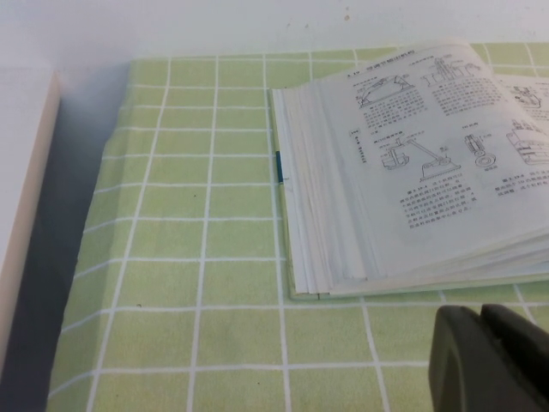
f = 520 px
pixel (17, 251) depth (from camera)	376 millimeters
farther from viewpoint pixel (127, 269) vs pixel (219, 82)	pixel (219, 82)
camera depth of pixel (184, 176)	424 millimeters
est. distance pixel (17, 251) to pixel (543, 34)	611 millimeters
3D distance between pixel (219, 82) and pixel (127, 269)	274 millimeters
